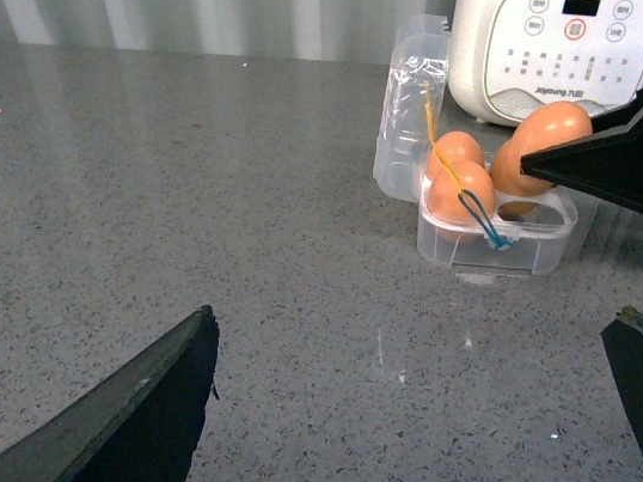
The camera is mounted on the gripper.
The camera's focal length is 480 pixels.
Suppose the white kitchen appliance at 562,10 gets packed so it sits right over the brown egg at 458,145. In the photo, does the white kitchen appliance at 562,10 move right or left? left
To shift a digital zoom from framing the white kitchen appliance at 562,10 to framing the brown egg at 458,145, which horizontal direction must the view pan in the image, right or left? left
